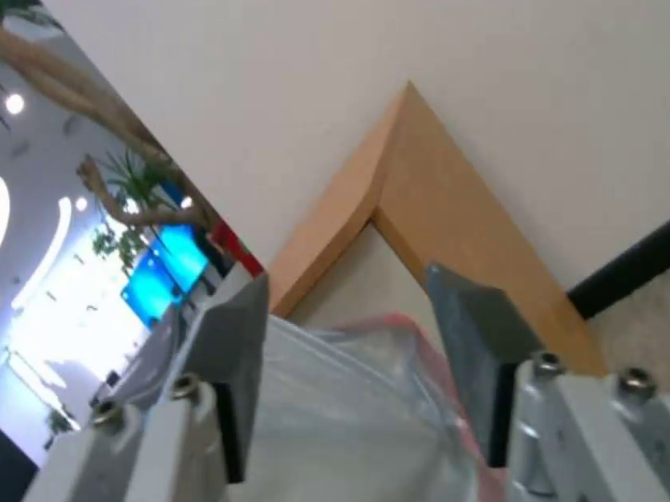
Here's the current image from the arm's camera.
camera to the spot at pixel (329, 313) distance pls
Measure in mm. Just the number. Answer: 392
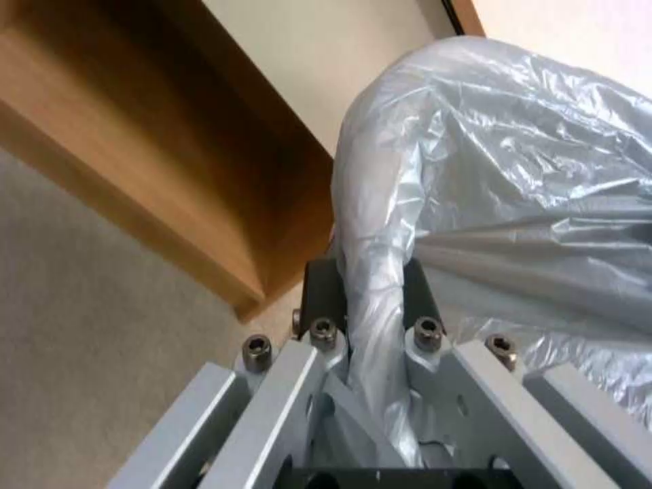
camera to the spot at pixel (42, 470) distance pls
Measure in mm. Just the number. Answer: 305
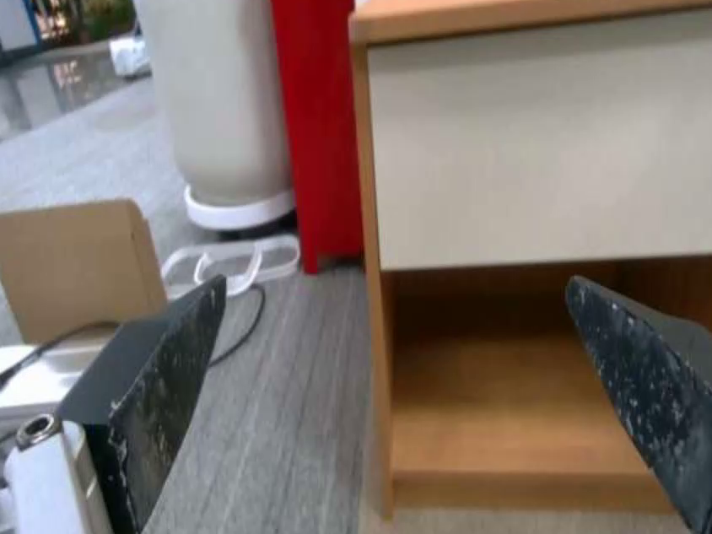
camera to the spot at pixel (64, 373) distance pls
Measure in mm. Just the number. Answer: 713
